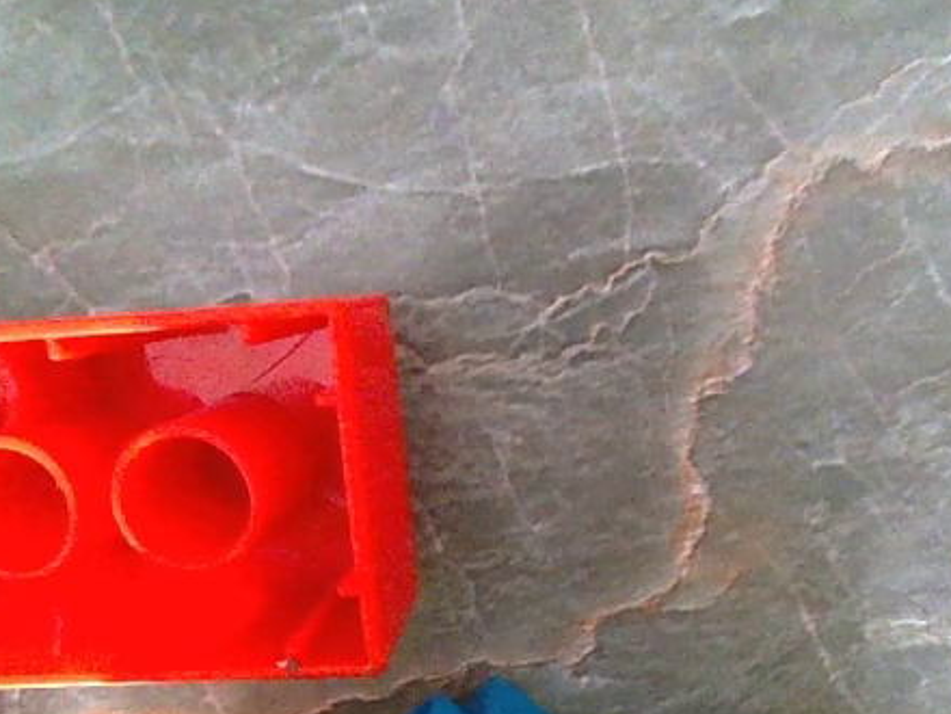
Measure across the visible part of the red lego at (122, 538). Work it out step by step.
Real size ≈ 3.1 cm
Endpoints: (115, 317), (127, 681)
Size in pixels = √((127 - 115)² + (681 - 317)²) = 364 px
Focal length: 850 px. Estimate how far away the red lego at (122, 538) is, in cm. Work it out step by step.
Distance = focal length · real size / size in pixels = 850 · 3.1 / 364 = 7.2 cm
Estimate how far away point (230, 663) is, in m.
0.072
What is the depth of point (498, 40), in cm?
8.2
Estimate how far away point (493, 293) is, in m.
0.087
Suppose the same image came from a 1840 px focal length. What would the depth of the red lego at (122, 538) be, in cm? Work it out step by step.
Distance = focal length · real size / size in pixels = 1840 · 3.1 / 364 = 15.7 cm
